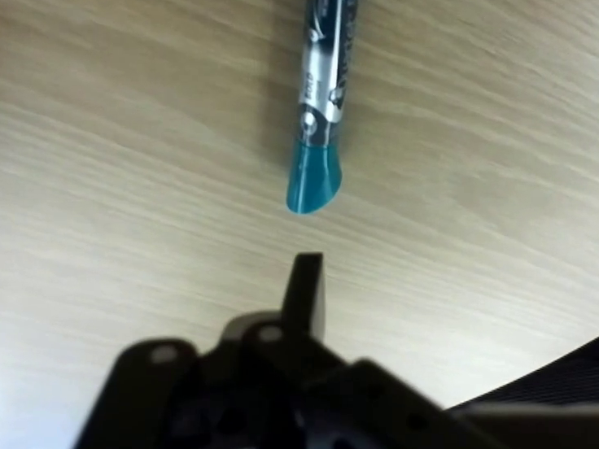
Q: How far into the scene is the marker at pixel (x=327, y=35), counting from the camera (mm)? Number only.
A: 181
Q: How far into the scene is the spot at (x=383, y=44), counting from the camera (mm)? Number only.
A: 198
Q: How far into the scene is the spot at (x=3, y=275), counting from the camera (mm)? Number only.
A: 303
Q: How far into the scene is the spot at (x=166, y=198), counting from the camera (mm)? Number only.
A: 259
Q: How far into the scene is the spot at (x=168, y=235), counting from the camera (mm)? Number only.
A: 277
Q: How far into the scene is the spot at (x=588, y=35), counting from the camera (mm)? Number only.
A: 193
